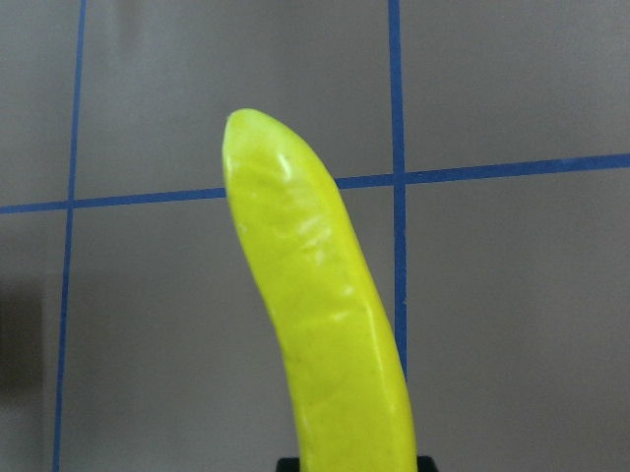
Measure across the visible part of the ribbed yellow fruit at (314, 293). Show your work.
True size ~ 3.4 cm
Edge pixels: (267, 307), (371, 278)
Size in pixels = sqrt((371 - 267)**2 + (307 - 278)**2) = 108 px
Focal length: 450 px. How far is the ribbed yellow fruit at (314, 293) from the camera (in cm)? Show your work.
Depth = focal length * true size / size in pixels = 450 * 3.4 / 108 = 14.2 cm
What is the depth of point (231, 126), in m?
0.16
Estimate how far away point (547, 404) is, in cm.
33.1
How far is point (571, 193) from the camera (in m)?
0.34
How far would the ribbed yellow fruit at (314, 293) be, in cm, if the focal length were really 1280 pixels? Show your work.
Depth = focal length * true size / size in pixels = 1280 * 3.4 / 108 = 40.3 cm
